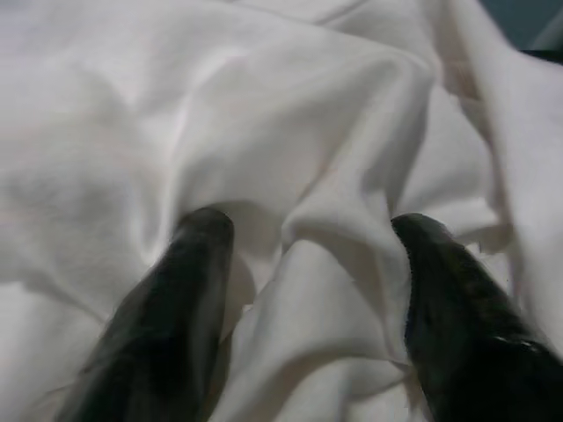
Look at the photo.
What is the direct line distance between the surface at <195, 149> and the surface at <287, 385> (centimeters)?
Somewhere around 6.0 centimeters.
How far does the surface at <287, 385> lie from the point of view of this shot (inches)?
2.6 inches or so.
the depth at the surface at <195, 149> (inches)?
Depth: 3.6 inches.
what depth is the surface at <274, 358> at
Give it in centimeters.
I'd estimate 6.5 centimeters.
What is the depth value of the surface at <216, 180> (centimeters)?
Maybe 9.1 centimeters.
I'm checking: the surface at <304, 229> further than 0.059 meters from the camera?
yep
